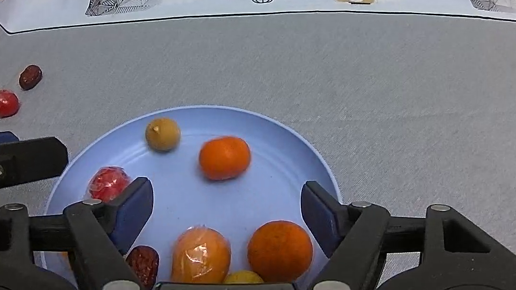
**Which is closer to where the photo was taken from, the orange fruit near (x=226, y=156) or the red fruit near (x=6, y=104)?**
The orange fruit

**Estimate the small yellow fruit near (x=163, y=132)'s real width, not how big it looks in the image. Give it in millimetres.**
29 millimetres

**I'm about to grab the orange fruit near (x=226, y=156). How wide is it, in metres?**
0.04 metres

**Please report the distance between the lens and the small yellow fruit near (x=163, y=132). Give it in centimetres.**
28 centimetres

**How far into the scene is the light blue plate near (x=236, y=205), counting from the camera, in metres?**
0.25 metres

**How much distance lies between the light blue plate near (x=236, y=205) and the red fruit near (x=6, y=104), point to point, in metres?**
0.27 metres

